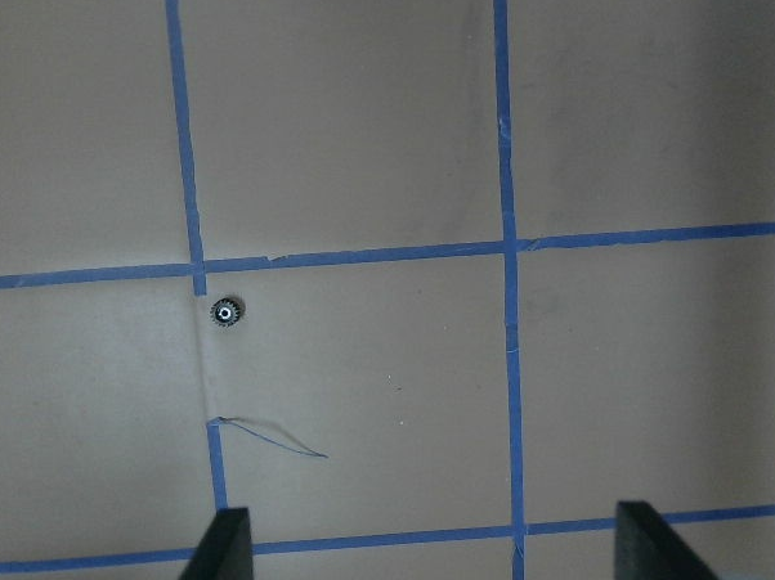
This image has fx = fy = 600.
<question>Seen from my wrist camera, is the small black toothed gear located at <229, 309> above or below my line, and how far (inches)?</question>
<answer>To bring the jaws onto the small black toothed gear located at <229, 309> vertically in the wrist view, the gripper should travel 0.7 inches up.</answer>
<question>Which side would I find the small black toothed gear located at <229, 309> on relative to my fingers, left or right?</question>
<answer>For alignment with the small black toothed gear located at <229, 309>, the direction of travel is left.</answer>
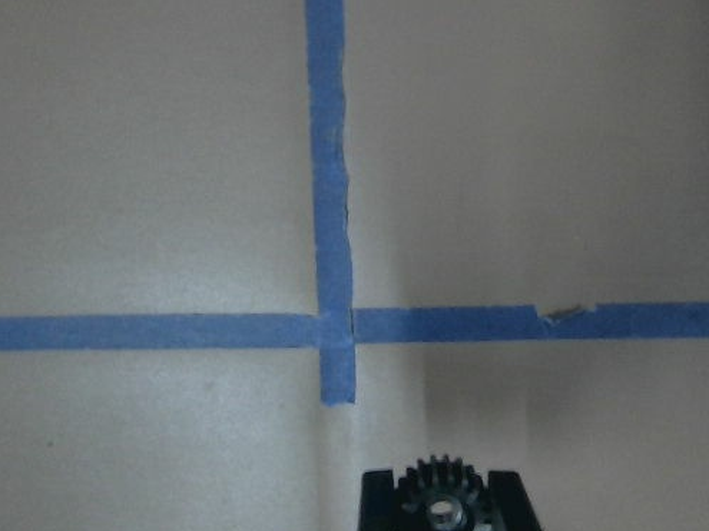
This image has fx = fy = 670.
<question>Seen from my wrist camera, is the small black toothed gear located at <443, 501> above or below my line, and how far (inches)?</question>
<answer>To bring the jaws onto the small black toothed gear located at <443, 501> vertically in the wrist view, the gripper should travel 0.3 inches up.</answer>
